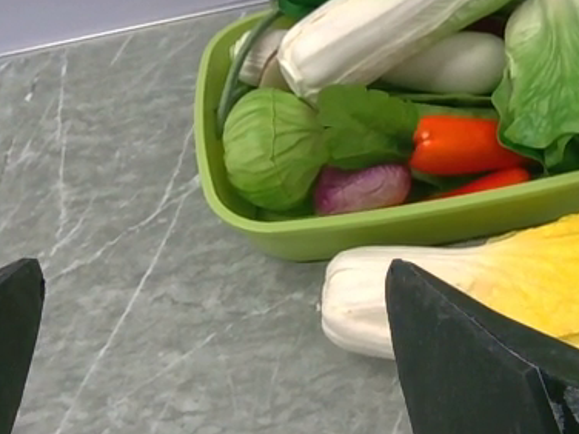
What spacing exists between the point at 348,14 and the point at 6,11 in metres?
0.539

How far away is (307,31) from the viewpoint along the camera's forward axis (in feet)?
1.521

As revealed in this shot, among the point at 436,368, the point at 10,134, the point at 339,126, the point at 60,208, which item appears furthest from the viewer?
the point at 10,134

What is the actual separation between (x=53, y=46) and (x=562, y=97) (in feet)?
2.086

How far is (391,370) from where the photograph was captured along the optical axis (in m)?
0.437

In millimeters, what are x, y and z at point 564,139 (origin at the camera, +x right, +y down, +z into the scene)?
(179, -51, 413)

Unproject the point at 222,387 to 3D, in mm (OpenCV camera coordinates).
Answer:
(-50, 126, 450)

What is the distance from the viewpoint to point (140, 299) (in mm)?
509

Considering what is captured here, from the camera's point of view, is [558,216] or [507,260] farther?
[558,216]

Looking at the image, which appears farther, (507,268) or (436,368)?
(507,268)

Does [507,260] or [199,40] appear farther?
[199,40]

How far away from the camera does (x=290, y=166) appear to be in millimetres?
471

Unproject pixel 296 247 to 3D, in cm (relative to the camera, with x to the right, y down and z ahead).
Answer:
(0.4, 2.3, 46.6)

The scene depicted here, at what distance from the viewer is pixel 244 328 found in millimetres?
476

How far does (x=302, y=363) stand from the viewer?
1.480ft

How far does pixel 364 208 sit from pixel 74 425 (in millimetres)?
273

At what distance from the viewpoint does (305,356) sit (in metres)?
0.454

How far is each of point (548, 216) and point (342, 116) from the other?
17.2cm

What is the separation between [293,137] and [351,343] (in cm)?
16.3

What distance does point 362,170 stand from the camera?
0.454 metres

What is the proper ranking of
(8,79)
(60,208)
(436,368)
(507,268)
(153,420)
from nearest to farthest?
1. (436,368)
2. (507,268)
3. (153,420)
4. (60,208)
5. (8,79)

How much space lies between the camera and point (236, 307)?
0.489m

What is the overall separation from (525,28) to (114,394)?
420 millimetres
